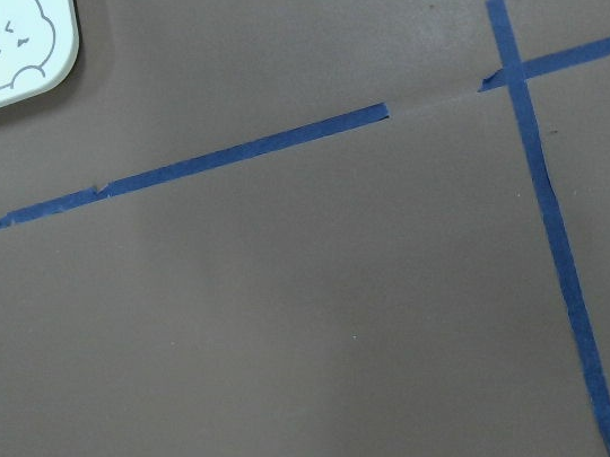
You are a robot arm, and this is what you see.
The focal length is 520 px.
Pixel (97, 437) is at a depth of 33 centimetres.
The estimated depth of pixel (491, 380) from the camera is 28 centimetres.
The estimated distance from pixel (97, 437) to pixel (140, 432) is 3 centimetres.
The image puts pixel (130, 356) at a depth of 33 centimetres.
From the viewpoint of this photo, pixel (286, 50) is 32 centimetres away.
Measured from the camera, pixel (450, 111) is 30 centimetres away.
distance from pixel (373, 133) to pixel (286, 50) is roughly 8 centimetres
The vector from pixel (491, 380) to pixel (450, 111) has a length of 15 centimetres.
